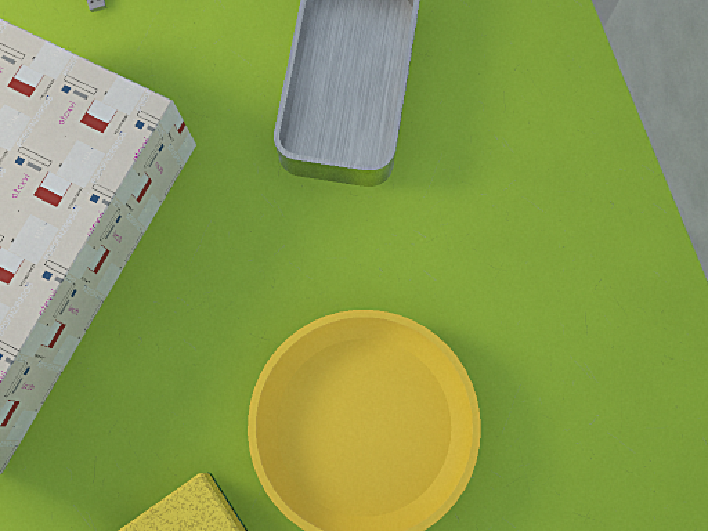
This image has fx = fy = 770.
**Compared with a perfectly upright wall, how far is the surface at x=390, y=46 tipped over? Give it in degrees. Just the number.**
90

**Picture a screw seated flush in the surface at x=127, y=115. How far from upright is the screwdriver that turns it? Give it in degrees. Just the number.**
0

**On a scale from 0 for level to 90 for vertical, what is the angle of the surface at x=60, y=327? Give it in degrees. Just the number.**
90

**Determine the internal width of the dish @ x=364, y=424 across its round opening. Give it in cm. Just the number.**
13.6

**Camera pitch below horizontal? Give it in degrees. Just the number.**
76

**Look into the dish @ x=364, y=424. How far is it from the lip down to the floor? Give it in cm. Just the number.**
2.0

